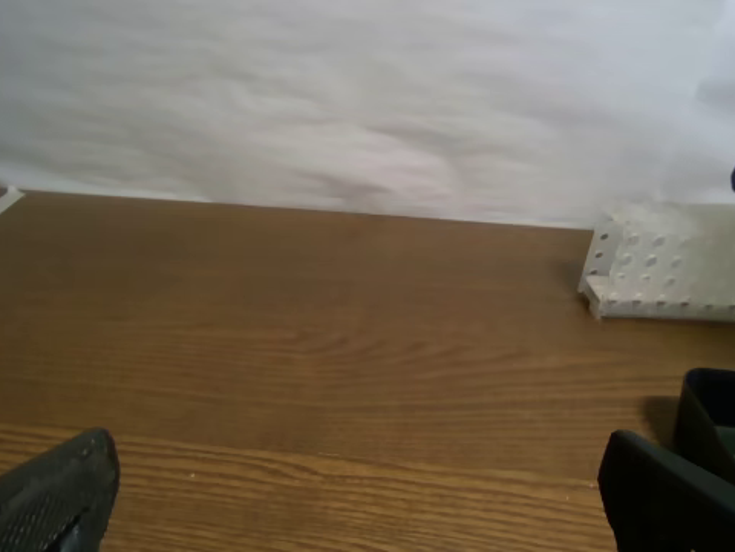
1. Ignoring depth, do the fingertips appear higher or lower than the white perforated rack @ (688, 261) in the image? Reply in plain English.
In the image, the fingertips appear lower than the white perforated rack @ (688, 261).
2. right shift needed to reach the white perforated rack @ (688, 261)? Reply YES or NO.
YES
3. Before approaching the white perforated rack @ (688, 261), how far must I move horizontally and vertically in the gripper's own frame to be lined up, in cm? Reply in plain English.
To line the gripper up with the white perforated rack @ (688, 261) in its own frame, it should move 26.6 centimetres to the right and 10.3 centimetres down.
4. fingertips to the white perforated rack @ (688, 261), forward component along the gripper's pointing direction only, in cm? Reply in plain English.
The remaining forward travel before the fingers are even with the white perforated rack @ (688, 261) is 33.2 centimetres.
